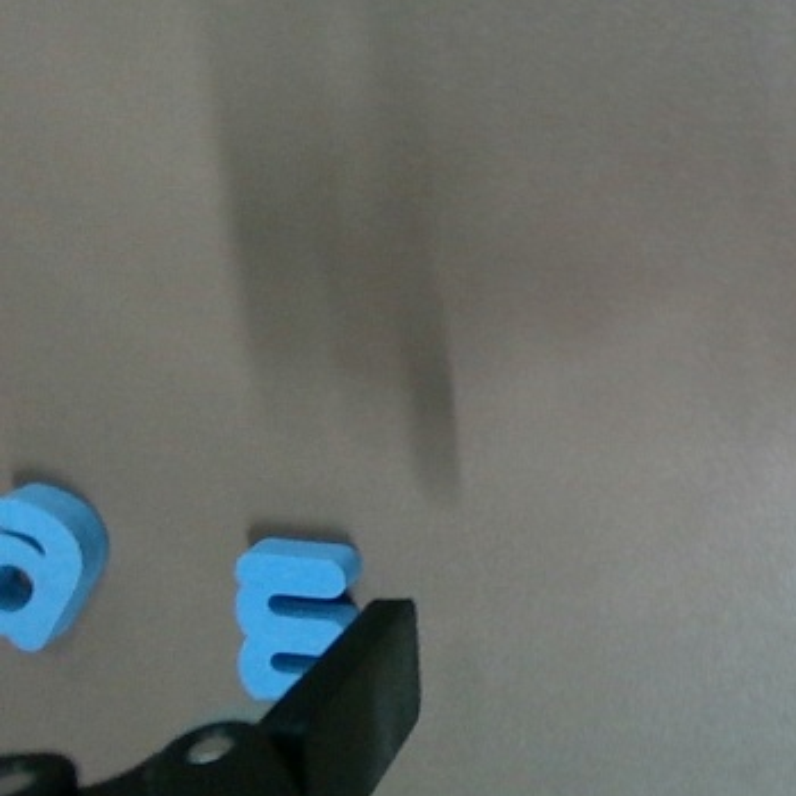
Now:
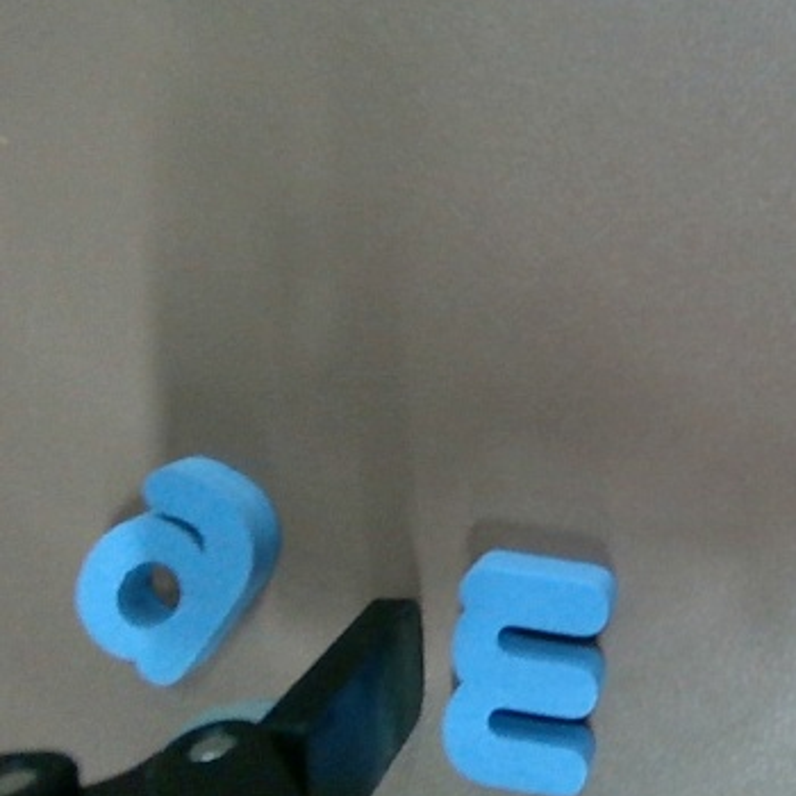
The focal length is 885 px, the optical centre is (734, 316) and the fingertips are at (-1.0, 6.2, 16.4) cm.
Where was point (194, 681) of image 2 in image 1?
[61, 646]
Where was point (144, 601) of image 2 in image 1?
[14, 592]
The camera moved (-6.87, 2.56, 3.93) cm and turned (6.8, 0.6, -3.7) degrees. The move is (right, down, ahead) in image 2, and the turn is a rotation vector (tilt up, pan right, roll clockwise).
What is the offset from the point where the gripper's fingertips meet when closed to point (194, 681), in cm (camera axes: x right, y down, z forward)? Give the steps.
In image 1: (61, 646)
Lens distortion: small
Corrected for the turn = (61, 646) rotated by (-6.8, -0.6, 3.7) degrees = (-13, 727)
Parallax in x = -13 − 194 = -207 px
Pixels from centre = -13 − 734 = -747 px
Depth = (focal length × move right − pixels from centre × move ahead) ÷ parallax = (885 × (-6.87) − (-747) × 3.93) ÷ (-207) = (-6079.95 − (-2935.71)) ÷ (-207) = -3144.24 ÷ (-207) = 15.2 cm
Right of the camera = (x − centre x) × depth ÷ focal length = (194 − 734) × 15.2 ÷ 885 = -9.3 cm
Down from the camera = (y − centre y) × depth ÷ focal length = (681 − 316) × 15.2 ÷ 885 = 6.3 cm
Offset = (right, down, depth) − fingertips = (-9.3, 6.3, 15.2) − (-1.0, 6.2, 16.4) = (-8.3, 0.1, -1.2) cm
Between the fingers? no
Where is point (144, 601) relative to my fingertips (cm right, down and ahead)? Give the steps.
In image 1: (14, 592)
Lens distortion: small
Corrected for the turn = (14, 592) rotated by (-6.8, -0.6, 3.7) degrees = (-54, 664)
Parallax in x = -54 − 144 = -198 px
Pixels from centre = -54 − 734 = -788 px
Depth = (focal length × move right − pixels from centre × move ahead) ÷ parallax = (885 × (-6.87) − (-788) × 3.93) ÷ (-198) = (-6079.95 − (-3096.84)) ÷ (-198) = -2983.11 ÷ (-198) = 15.1 cm
Right of the camera = (x − centre x) × depth ÷ focal length = (144 − 734) × 15.1 ÷ 885 = -10.1 cm
Down from the camera = (y − centre y) × depth ÷ focal length = (601 − 316) × 15.1 ÷ 885 = 4.9 cm
Offset = (right, down, depth) − fingertips = (-10.1, 4.9, 15.1) − (-1.0, 6.2, 16.4) = (-9.1, -1.3, -1.3) cm
Between the fingers? no
